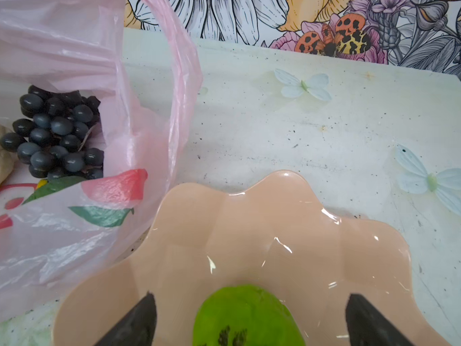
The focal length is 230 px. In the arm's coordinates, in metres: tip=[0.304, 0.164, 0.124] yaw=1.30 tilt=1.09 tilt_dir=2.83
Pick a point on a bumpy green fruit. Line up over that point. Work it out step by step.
Bumpy green fruit: pixel (270, 341)
Going straight down, the gripper lands at: (247, 319)
Offset right in the image: about 0.014 m
Offset up in the image: about -0.010 m
Image right, in the arm's axes = (cos(yaw), sin(yaw)) = (cos(1.30), sin(1.30)) = (0.267, 0.964)
Image up, in the arm's axes = (-sin(yaw), cos(yaw)) = (-0.964, 0.267)
Move = offset right * image right + offset up * image up = 0.014 * (0.267, 0.964) + (-0.010) * (-0.964, 0.267) = (0.013, 0.011) m
Goal = tip + move = (0.304, 0.164) + (0.013, 0.011) = (0.317, 0.175) m
Length of the move = sqrt(0.013^2 + 0.011^2) = 0.017 m
Already lined up (within 0.02 m)? 0.017 < 0.02, so yes
